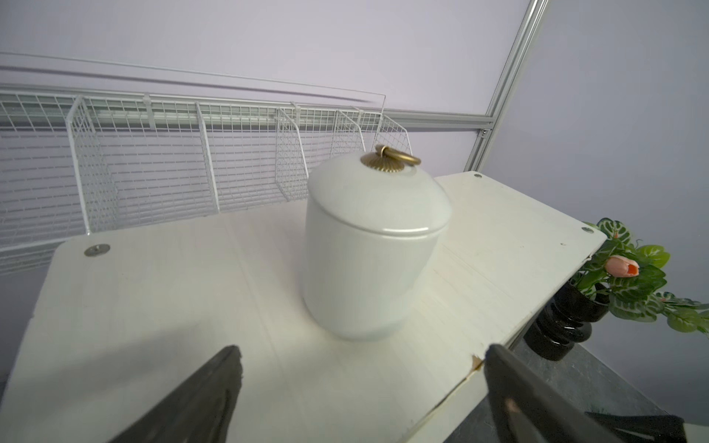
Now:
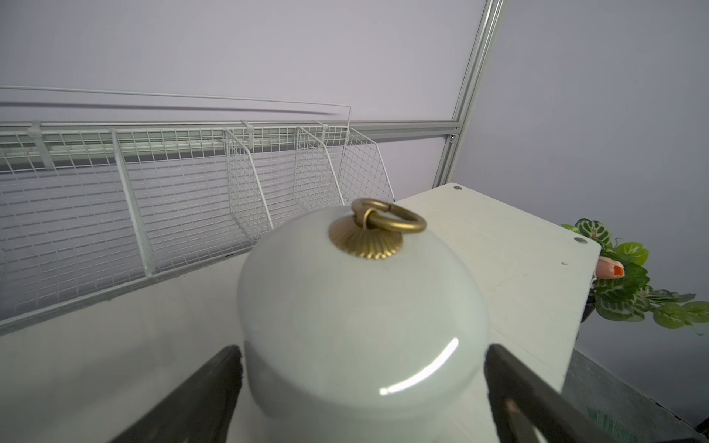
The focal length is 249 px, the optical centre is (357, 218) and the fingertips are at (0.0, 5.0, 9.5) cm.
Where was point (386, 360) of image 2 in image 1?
[387, 216]
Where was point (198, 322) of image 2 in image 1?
[263, 236]
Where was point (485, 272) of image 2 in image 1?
[485, 240]
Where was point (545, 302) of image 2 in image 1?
[533, 266]
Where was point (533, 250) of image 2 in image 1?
[535, 231]
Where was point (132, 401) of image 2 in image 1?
[227, 270]
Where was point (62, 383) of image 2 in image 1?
[186, 254]
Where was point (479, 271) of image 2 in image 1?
[480, 238]
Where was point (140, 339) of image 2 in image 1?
[227, 240]
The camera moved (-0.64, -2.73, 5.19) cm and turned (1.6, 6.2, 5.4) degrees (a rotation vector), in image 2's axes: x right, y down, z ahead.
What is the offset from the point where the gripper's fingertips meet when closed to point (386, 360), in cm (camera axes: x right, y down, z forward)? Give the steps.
In image 1: (387, 216)
Lens distortion: small
With the camera's turn undone = (387, 216) rotated by (-1.6, -6.2, -5.4) degrees = (360, 221)
Disparity in y = 221 - 360 = -139 px
Pixels from centre = 221 - 218 = 3 px
Depth = (focal length · move down - pixels from centre · move ahead) / disparity = (249 · (-2.73) - 3 · 5.19) / (-139) = (-679.77 - 15.57) / (-139) = -695.34 / (-139) = 5.0 cm
Right of the camera ≈ 0.6 cm
Down from the camera ≈ 2.7 cm
From the fingertips = (right, down, depth) - fingertips = (0.6, 2.7, 5.0) - (0.0, 5.0, 9.5) = (0.6, -2.3, -4.5) cm
If I closed now, would that point be between the fingertips? no
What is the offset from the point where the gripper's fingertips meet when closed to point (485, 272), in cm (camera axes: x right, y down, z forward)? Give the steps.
In image 1: (485, 240)
Lens distortion: small
With the camera's turn undone = (485, 240) rotated by (-1.6, -6.2, -5.4) degrees = (455, 235)
Disparity in y = 235 - 272 = -37 px
Pixels from centre = 235 - 218 = 17 px
Depth = (focal length · move down - pixels from centre · move ahead) / disparity = (249 · (-2.73) - 17 · 5.19) / (-37) = (-679.77 - 88.23) / (-37) = -768 / (-37) = 20.8 cm
Right of the camera ≈ 10.7 cm
Down from the camera ≈ 4.3 cm
From the fingertips = (right, down, depth) - fingertips = (10.7, 4.3, 20.8) - (0.0, 5.0, 9.5) = (10.7, -0.7, 11.3) cm
If I closed now, would that point be between the fingertips? no
